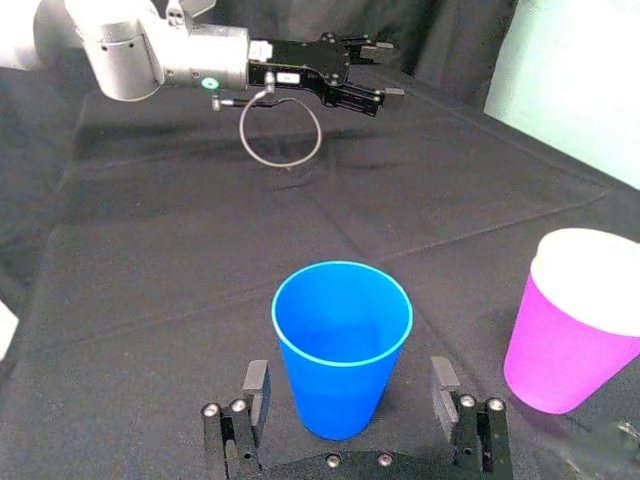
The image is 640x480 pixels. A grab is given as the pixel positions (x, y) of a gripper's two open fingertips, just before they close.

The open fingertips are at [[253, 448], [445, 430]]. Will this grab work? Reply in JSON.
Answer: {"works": false, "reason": "slips"}

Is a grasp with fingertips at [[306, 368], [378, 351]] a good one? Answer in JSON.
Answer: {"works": false, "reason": "too_narrow"}

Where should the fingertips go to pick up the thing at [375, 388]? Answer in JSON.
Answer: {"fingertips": [[255, 339], [425, 353]]}

